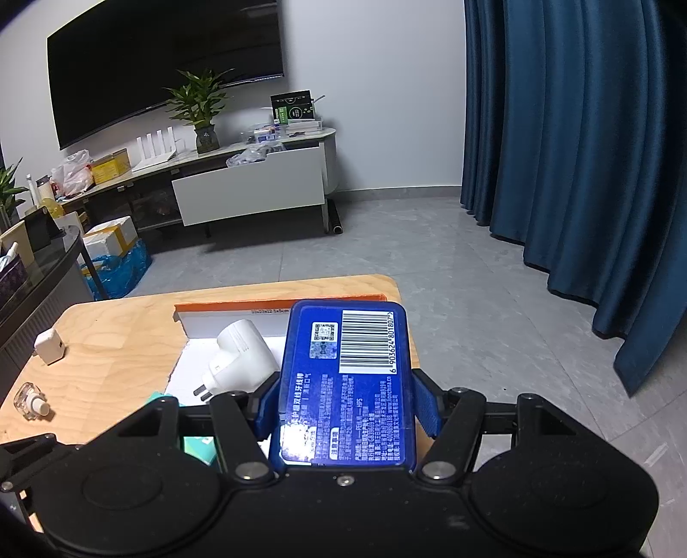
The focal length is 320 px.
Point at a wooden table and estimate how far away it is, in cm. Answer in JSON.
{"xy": [107, 344], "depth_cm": 35.6}
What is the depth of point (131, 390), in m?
0.29
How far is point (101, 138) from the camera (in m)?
1.26
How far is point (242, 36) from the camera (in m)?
1.06
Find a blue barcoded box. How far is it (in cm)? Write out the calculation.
Position in the image: (348, 378)
Edge pixels: (280, 384), (411, 384)
Span in the image = 411 - 280 = 131 px
Real span ≈ 5.2 cm
Distance from the camera = focal length × real span / span in the image = 320 × 5.2 / 131 = 12.7 cm
